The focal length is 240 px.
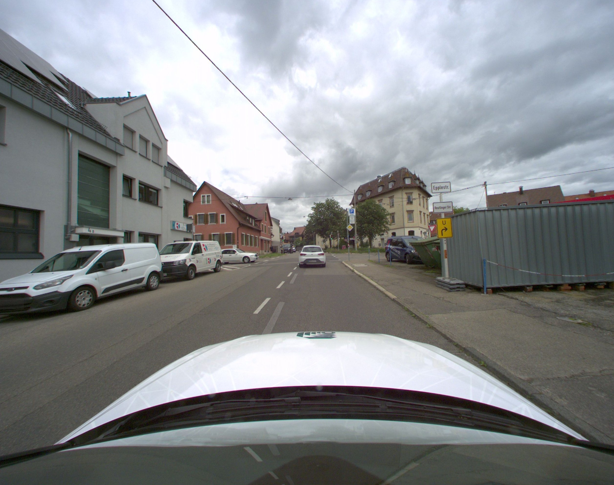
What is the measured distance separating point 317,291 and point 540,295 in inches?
221

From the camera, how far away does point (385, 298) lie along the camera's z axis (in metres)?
6.44

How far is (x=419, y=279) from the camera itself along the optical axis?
28.5ft

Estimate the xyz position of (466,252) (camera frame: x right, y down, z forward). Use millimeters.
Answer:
(4541, 271, 6596)

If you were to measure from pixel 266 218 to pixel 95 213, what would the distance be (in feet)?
111

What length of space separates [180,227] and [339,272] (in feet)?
41.7

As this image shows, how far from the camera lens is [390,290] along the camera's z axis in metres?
7.16

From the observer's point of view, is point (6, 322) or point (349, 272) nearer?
point (6, 322)

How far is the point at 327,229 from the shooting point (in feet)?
151

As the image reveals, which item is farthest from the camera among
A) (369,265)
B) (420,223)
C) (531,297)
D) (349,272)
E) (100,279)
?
(420,223)

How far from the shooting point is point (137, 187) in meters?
14.1

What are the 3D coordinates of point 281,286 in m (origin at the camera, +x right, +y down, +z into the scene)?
(-0.90, 1.56, 8.44)

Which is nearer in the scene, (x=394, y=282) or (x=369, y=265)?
(x=394, y=282)

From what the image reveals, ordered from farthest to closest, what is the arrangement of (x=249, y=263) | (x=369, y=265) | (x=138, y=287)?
(x=249, y=263), (x=369, y=265), (x=138, y=287)

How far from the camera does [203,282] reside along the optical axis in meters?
10.4

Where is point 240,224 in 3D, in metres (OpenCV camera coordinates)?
(-8.86, -2.36, 31.70)

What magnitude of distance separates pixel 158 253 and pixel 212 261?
13.8ft

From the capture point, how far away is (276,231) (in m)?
60.3

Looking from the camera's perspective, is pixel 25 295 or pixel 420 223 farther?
pixel 420 223

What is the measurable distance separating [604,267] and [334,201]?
44.7 metres

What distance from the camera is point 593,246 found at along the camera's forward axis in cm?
590

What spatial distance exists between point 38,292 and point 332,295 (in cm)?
718

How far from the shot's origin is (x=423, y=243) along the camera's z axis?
10982 mm
